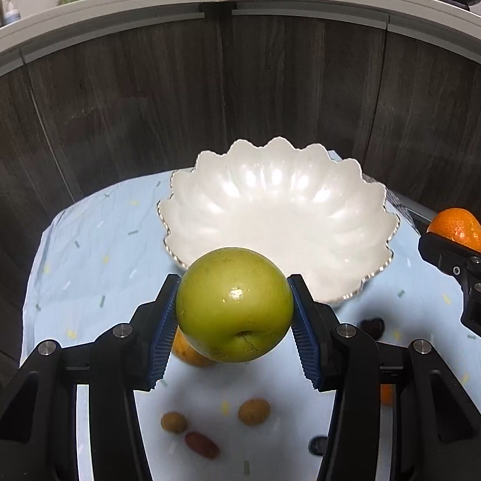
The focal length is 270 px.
Question: If the image were rotated 180 degrees in its own plane, which side of the green apple would the orange at (x=454, y=224) be on, left or right?
Answer: Left

Question: A guess about which side of the orange at (x=454, y=224) the green apple is on turned out incorrect. Which side was guessed, left or right?
Answer: Right

Question: Left or right: which direction should I push the light blue cloth at (x=103, y=261) to widen its gap from the photo's centre line?
Answer: Left

Question: If the camera turned toward the light blue cloth at (x=103, y=261) and badly overshot, from which edge of the view would the light blue cloth at (x=103, y=261) leave, right or left?
Answer: Right

